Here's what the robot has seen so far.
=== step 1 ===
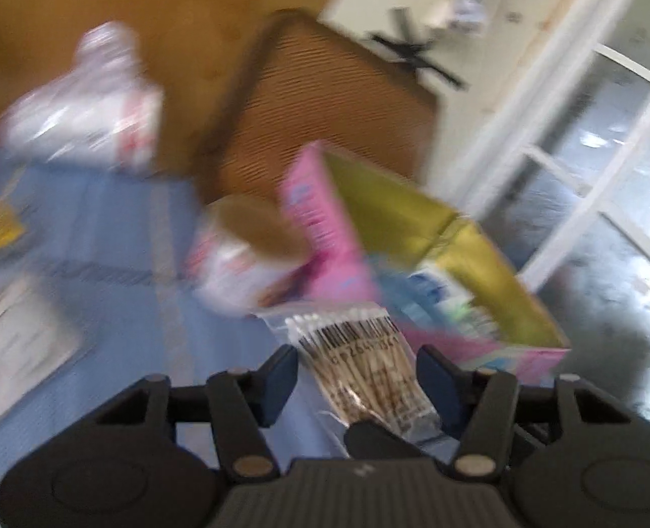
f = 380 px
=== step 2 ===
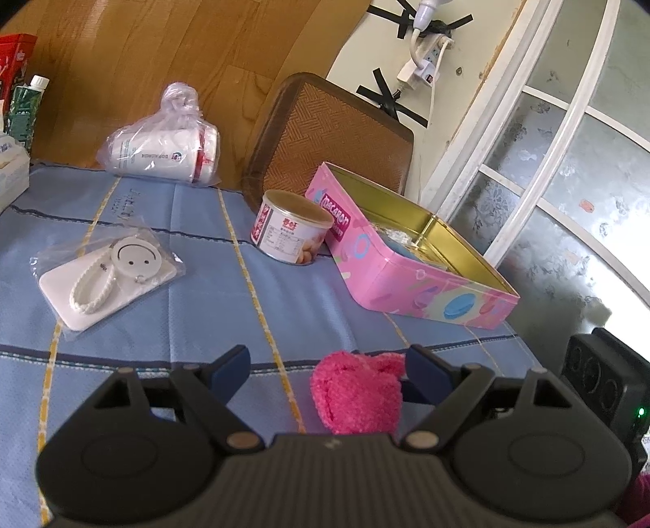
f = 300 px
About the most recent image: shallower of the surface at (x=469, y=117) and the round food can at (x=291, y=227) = round food can at (x=291, y=227)
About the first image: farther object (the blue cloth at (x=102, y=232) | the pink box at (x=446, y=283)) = pink box
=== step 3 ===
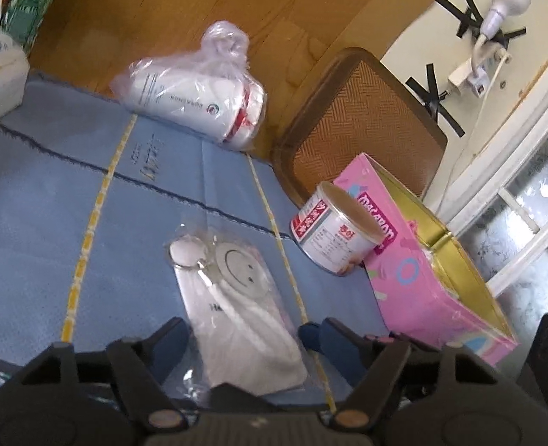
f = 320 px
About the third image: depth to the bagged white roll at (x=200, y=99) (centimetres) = 32.2
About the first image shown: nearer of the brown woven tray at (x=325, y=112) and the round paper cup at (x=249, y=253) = round paper cup
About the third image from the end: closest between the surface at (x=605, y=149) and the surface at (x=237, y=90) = surface at (x=237, y=90)
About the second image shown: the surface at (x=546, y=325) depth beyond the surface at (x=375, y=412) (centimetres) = 36.4
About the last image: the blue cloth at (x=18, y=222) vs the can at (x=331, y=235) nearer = blue cloth
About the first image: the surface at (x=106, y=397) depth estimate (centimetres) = 16.7
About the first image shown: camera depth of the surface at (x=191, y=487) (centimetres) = 5.4
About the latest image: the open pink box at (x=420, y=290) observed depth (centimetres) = 26.6
